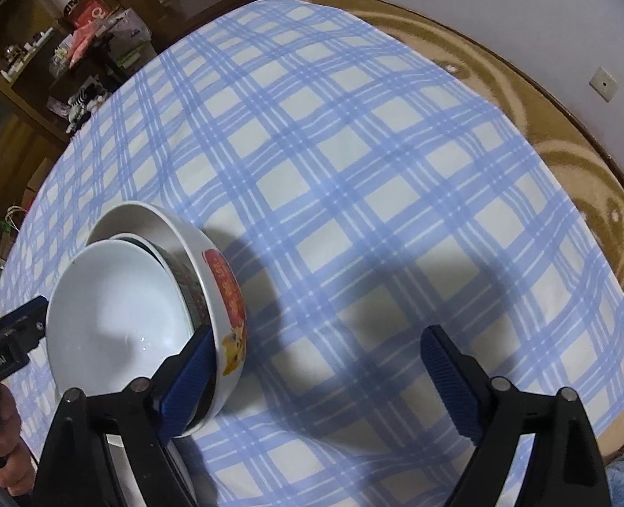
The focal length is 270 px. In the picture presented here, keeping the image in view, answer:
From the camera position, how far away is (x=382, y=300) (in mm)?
143

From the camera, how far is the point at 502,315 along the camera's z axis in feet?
0.417

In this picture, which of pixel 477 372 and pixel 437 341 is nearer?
pixel 477 372

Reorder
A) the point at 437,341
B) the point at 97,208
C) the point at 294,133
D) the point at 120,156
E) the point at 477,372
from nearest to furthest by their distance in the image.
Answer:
the point at 477,372, the point at 437,341, the point at 294,133, the point at 97,208, the point at 120,156

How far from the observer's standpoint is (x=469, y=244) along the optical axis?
0.462 ft

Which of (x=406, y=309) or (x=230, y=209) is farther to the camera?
(x=230, y=209)

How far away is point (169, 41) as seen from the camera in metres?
1.225

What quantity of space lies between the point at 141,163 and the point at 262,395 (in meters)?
0.242

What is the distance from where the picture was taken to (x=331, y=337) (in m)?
0.143

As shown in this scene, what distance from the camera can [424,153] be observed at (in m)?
0.164

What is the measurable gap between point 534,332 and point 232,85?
0.317 meters

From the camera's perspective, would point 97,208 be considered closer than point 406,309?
No

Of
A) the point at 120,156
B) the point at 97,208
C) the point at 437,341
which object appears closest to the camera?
the point at 437,341

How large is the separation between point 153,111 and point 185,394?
1.029ft

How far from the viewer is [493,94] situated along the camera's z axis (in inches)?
7.15

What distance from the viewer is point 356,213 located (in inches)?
6.39

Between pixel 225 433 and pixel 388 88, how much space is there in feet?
0.949

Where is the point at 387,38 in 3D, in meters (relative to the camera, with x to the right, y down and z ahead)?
(0.080, -0.233, 0.218)

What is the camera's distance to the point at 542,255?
0.424 ft

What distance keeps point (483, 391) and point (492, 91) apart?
0.852 feet

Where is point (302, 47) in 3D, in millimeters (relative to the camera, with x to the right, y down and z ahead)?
(-11, -211, 221)

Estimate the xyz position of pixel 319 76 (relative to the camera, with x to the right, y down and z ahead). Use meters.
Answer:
(0.006, -0.155, 0.202)

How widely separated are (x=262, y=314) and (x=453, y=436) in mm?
138
